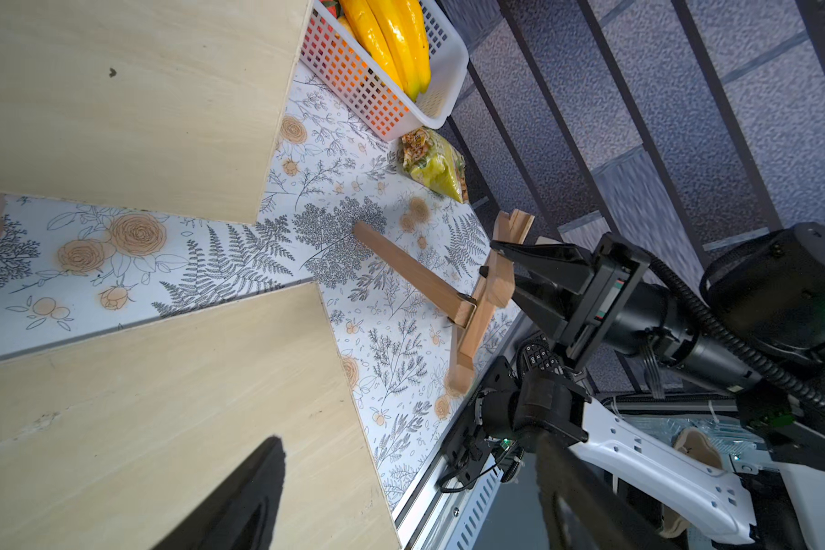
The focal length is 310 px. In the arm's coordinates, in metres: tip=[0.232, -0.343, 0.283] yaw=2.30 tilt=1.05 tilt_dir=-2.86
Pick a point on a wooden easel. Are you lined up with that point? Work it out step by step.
Wooden easel: pixel (468, 310)
Going straight down, the gripper lands at: (235, 432)
Error right in the image ~ 0.123 m
Error up in the image ~ 0.086 m
Image right, in the arm's axes = (cos(yaw), sin(yaw)) = (cos(2.30), sin(2.30)) = (-0.666, 0.746)
Image up, in the arm's axes = (-sin(yaw), cos(yaw)) = (-0.746, -0.666)
Move = error right * image right + error up * image up = 0.123 * (-0.666, 0.746) + 0.086 * (-0.746, -0.666) = (-0.146, 0.034) m
Target = tip + move = (0.232, -0.343) + (-0.146, 0.034) = (0.086, -0.309) m
Distance to move = sqrt((-0.146)**2 + 0.034**2) = 0.150 m
Lined up (within 0.02 m)? 0.150 >= 0.02, so no
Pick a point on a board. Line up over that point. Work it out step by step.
Board: pixel (110, 426)
Going straight down, the gripper lands at: (235, 432)
Error right in the image ~ -0.088 m
Error up in the image ~ 0.005 m
Image right, in the arm's axes = (cos(yaw), sin(yaw)) = (cos(2.30), sin(2.30)) = (-0.666, 0.746)
Image up, in the arm's axes = (-sin(yaw), cos(yaw)) = (-0.746, -0.666)
Move = error right * image right + error up * image up = -0.088 * (-0.666, 0.746) + 0.005 * (-0.746, -0.666) = (0.055, -0.069) m
Target = tip + move = (0.232, -0.343) + (0.055, -0.069) = (0.287, -0.412) m
Distance to move = sqrt(0.055**2 + (-0.069)**2) = 0.088 m
Lined up already (within 0.02 m)? 0.088 >= 0.02, so no
